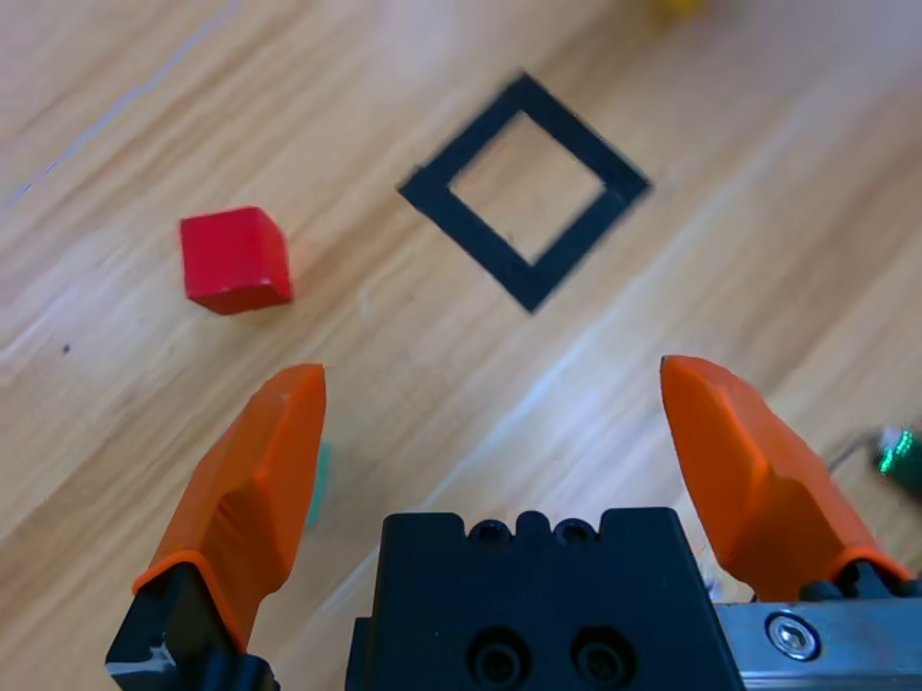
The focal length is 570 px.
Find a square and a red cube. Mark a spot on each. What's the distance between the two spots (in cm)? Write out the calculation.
Square: at (529, 284), depth ≈ 30.5 cm
Red cube: at (235, 252), depth ≈ 26.8 cm
Gap in the image plane ≈ 14.4 cm
Depth gap = 30.5 - 26.8 = 3.7 cm
Distance = √(gap in the image plane² + depth gap²) = √(14.4² + 3.7²) = 14.9 cm
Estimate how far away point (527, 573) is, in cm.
7.3
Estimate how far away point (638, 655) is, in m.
0.062
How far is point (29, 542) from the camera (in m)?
0.289
